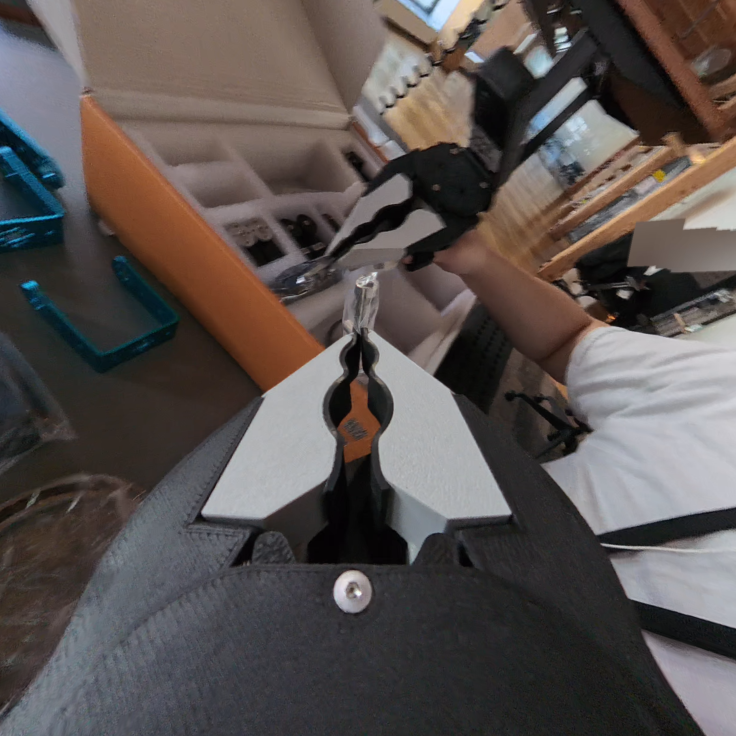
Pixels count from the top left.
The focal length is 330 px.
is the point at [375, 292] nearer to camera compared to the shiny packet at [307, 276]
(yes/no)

yes

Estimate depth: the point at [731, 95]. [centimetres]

About 456.0 centimetres.

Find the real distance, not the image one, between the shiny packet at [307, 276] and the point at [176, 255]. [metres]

Looks like 0.091 metres.

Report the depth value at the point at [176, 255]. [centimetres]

Depth: 22.6 centimetres.

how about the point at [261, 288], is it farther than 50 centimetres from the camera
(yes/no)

no

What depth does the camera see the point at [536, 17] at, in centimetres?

Depth: 99.3 centimetres.

